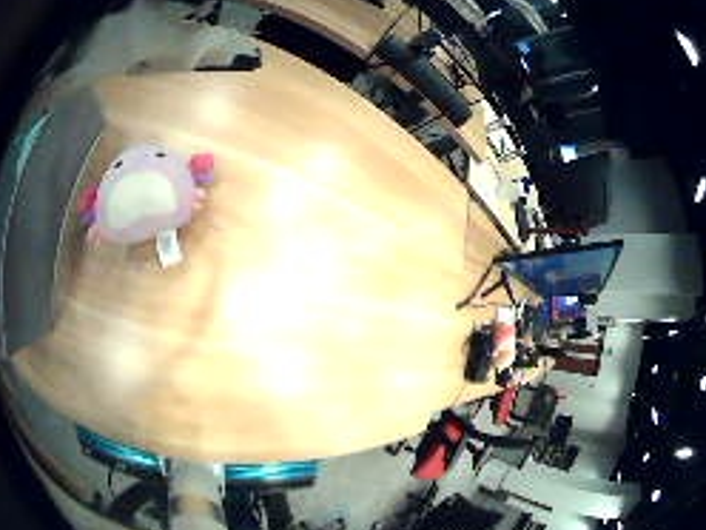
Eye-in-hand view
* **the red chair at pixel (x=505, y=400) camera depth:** 1.76 m
